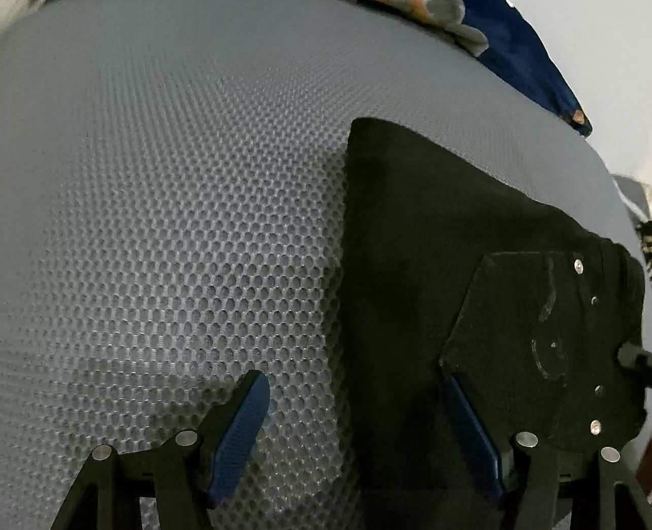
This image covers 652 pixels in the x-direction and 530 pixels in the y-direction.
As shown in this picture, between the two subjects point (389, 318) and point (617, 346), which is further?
point (617, 346)

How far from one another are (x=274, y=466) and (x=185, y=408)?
42 mm

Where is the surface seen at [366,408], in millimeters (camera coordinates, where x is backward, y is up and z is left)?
(-114, -57, -16)

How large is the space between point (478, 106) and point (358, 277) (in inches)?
11.35

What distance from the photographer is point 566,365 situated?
13.4 centimetres

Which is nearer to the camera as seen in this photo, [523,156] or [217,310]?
[217,310]

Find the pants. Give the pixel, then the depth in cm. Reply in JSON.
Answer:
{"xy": [404, 254], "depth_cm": 13.0}

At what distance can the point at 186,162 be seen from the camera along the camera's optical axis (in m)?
0.14

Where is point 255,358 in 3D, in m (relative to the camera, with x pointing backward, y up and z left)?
(-0.122, -0.038, 0.030)

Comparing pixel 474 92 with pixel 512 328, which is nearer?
pixel 512 328

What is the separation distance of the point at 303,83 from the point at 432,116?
115 millimetres

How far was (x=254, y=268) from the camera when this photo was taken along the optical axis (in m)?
0.14

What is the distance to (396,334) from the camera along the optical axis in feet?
0.40

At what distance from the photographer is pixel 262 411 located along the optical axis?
10.1 centimetres

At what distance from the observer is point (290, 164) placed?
164 mm

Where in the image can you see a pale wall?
(632,52)

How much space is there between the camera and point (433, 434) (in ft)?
0.35

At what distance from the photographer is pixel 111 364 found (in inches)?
3.94
